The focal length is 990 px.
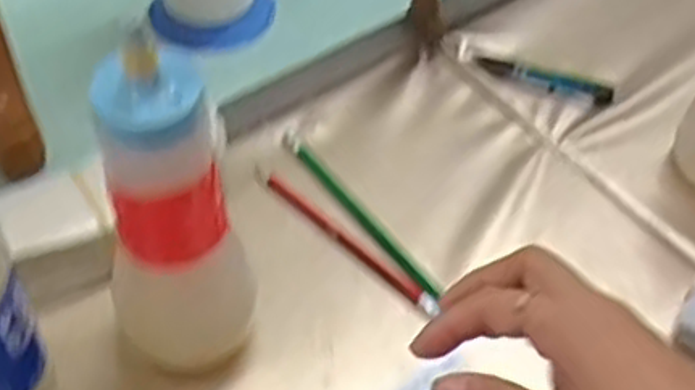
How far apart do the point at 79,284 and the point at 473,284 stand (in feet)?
0.72

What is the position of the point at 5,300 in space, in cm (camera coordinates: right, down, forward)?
(-14.2, 4.4, 41.0)

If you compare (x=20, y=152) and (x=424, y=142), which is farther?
(x=424, y=142)

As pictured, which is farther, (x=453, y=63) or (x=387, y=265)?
(x=453, y=63)

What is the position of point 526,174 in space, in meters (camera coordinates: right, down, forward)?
(0.109, -0.012, 0.599)

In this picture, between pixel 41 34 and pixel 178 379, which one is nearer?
pixel 178 379

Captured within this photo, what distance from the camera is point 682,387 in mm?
348

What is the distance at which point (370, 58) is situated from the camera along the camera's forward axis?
660 mm

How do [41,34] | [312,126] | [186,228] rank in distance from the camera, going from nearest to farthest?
[186,228], [312,126], [41,34]

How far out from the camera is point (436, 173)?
599 mm

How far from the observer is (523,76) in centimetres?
65.2

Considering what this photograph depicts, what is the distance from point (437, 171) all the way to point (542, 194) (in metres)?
0.06

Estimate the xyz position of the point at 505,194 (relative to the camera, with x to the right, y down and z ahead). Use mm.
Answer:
(94, 0, 588)

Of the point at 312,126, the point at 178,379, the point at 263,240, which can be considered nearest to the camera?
the point at 178,379

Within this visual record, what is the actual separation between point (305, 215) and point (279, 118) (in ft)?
0.26

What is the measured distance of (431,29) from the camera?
63.5cm

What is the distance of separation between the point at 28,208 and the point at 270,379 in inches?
6.27

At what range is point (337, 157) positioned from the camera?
60.2 centimetres

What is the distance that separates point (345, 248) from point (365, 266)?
0.02 meters

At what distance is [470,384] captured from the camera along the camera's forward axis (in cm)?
39.2

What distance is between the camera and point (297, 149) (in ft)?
1.99

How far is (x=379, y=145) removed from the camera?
613 millimetres

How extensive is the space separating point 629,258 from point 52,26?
1.377 feet
